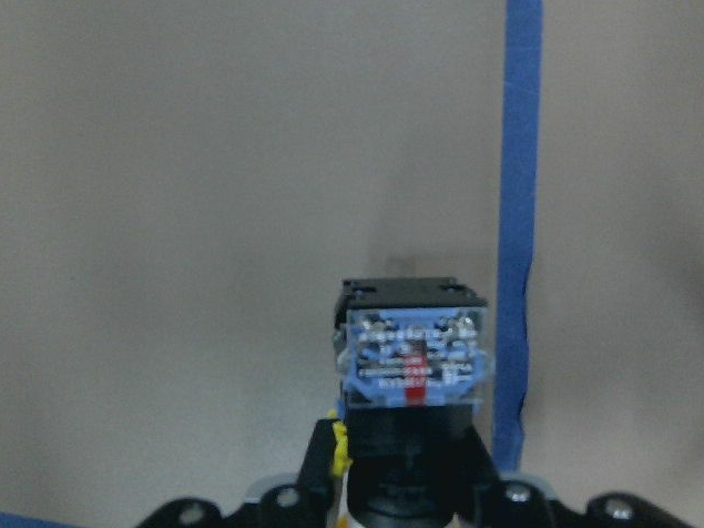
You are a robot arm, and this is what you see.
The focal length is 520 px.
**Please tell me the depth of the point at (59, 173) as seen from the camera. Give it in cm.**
19.0 centimetres

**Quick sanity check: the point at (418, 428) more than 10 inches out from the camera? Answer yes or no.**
No

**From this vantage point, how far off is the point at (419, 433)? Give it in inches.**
4.9 inches

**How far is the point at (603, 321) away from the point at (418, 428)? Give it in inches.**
2.6 inches

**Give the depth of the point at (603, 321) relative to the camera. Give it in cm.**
14.9 centimetres

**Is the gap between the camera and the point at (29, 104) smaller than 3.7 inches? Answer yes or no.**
No

